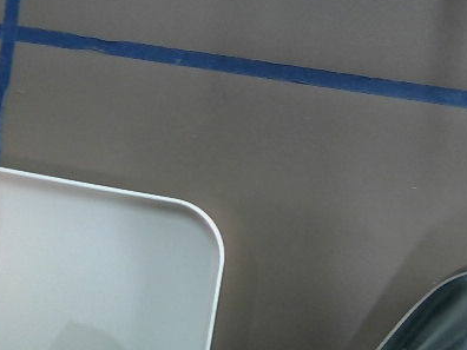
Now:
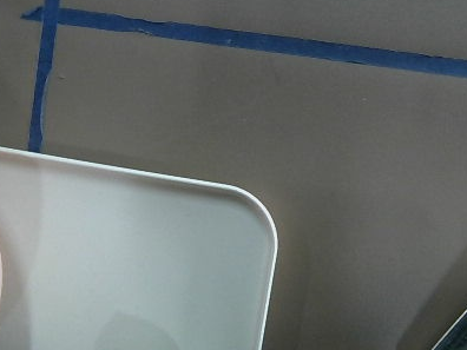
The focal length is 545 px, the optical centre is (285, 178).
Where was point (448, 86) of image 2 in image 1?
[388, 106]
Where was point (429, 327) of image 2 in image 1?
[370, 337]
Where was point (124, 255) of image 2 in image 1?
[77, 265]
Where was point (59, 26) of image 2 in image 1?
[17, 43]
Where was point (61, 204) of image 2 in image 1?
[17, 215]
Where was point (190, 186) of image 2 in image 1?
[141, 200]
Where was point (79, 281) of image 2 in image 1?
[33, 290]
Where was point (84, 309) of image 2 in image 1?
[37, 318]
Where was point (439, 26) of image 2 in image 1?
[379, 49]
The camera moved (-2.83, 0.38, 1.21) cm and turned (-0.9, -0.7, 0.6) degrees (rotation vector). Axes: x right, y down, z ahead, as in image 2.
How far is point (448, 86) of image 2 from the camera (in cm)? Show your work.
Same point in image 1: (388, 106)
Lens distortion: small
Corrected for the turn = (388, 106) rotated by (0.9, 0.7, -0.6) degrees = (394, 96)
Parallax in x = 394 - 448 = -54 px
Pixels from centre = 394 - 285 = 109 px
Depth = (focal length * move right - pixels from centre * move ahead) / parallax = (545 * (-2.83) - 109 * 1.21) / (-54) = (-1542.35 - 131.89) / (-54) = -1674.24 / (-54) = 31.0 cm
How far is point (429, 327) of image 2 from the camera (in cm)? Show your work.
Same point in image 1: (370, 337)
Lens distortion: small
Corrected for the turn = (370, 337) rotated by (0.9, 0.7, -0.6) degrees = (378, 327)
Parallax in x = 378 - 429 = -51 px
Pixels from centre = 378 - 285 = 93 px
Depth = (focal length * move right - pixels from centre * move ahead) / parallax = (545 * (-2.83) - 93 * 1.21) / (-51) = (-1542.35 - 112.53) / (-51) = -1654.88 / (-51) = 32.4 cm
